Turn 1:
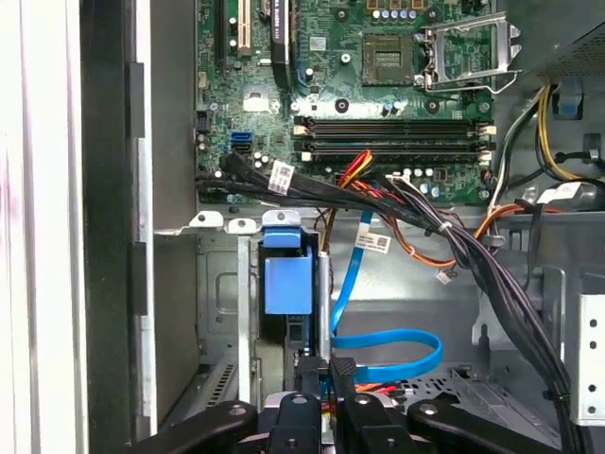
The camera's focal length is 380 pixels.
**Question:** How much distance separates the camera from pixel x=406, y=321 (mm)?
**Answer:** 330 mm

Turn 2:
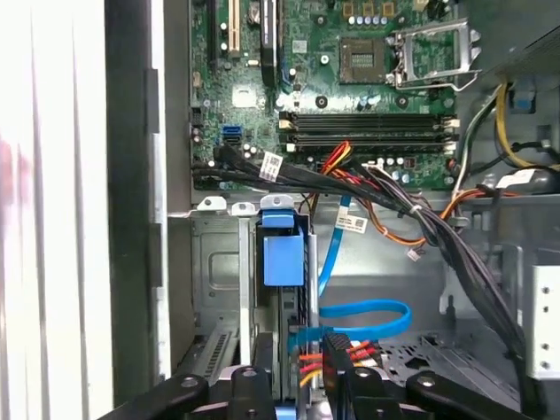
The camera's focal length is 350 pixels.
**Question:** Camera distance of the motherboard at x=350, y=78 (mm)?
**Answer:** 324 mm

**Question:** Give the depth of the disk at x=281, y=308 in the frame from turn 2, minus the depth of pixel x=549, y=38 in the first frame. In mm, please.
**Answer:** -59 mm

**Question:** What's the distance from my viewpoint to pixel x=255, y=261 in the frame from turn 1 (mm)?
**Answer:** 178 mm

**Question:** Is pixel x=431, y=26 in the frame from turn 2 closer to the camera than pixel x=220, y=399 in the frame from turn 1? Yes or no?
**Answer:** no

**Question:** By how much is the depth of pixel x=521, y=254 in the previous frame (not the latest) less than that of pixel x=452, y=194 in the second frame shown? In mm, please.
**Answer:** 58 mm

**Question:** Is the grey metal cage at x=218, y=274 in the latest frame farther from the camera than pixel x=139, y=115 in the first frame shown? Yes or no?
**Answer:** yes

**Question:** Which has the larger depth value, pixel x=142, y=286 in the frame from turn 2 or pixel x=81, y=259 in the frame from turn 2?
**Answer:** pixel x=81, y=259 in the frame from turn 2

